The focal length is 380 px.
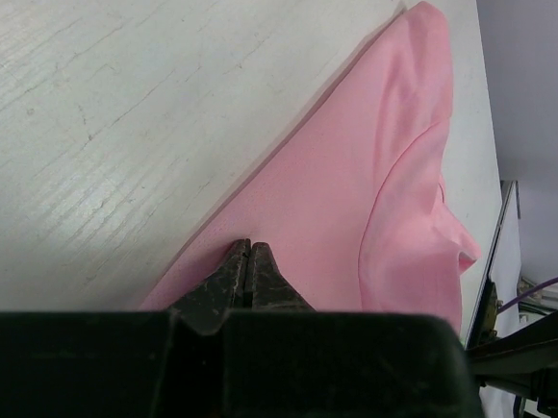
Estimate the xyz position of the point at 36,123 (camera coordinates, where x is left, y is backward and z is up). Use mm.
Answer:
(61, -92, 21)

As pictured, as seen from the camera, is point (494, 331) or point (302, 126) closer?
point (302, 126)

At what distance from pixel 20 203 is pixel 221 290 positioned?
5.4cm

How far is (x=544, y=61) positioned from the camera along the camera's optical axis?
0.464m

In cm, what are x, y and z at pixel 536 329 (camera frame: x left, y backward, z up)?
(-12.9, -19.2, -6.0)

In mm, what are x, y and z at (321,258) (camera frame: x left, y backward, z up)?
(-22, -194, -25)

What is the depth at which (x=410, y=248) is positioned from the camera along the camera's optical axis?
0.866ft

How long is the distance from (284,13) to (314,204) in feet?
0.282

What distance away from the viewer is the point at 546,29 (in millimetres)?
438

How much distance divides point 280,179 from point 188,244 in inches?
2.11

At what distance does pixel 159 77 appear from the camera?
11.7cm

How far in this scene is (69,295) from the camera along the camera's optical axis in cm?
10.1

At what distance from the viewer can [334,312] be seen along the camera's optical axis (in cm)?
3.5

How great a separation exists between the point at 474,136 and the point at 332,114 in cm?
29.8

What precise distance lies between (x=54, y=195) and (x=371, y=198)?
0.563 feet

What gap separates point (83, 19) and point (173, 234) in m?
0.068

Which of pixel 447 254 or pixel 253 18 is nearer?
pixel 253 18

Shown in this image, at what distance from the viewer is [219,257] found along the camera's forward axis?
0.141m

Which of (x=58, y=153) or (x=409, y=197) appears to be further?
(x=409, y=197)

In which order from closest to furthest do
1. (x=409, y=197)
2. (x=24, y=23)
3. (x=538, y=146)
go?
(x=24, y=23)
(x=409, y=197)
(x=538, y=146)

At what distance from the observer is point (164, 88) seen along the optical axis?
4.68 inches

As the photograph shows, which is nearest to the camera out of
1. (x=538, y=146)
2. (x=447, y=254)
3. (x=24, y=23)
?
(x=24, y=23)

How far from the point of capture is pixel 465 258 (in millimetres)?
329
